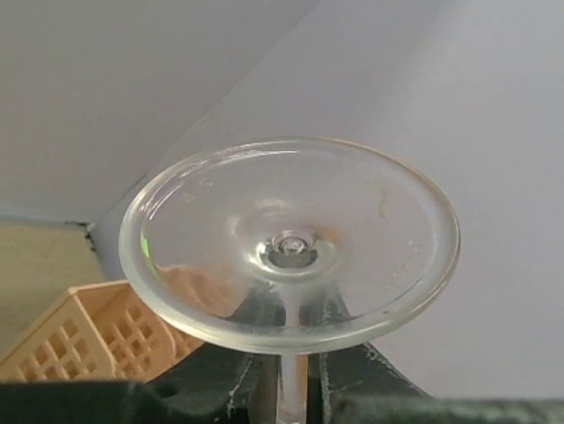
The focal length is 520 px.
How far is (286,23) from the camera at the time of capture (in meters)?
0.858

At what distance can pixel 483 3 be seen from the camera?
2.364ft

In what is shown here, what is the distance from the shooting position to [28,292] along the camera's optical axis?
0.790 meters

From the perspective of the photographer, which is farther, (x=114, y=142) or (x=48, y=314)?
(x=114, y=142)

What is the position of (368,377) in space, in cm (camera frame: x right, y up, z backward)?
(1.4, -2.6, -8.1)

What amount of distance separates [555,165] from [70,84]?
672 millimetres

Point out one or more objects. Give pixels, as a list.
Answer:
- stem (290, 392)

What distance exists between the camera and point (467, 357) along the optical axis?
0.687 meters

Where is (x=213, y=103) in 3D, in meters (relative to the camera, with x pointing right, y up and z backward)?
(-0.120, 0.191, -0.929)

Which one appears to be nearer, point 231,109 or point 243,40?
point 243,40

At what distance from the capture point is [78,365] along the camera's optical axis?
0.443 m

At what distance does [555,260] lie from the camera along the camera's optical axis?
0.647 m

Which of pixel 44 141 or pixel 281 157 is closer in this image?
pixel 281 157

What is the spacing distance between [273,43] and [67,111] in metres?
0.343

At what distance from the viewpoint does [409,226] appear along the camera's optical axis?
10.9cm

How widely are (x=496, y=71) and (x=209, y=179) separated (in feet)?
2.253

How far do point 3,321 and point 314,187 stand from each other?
0.727 meters

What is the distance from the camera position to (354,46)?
0.812 metres
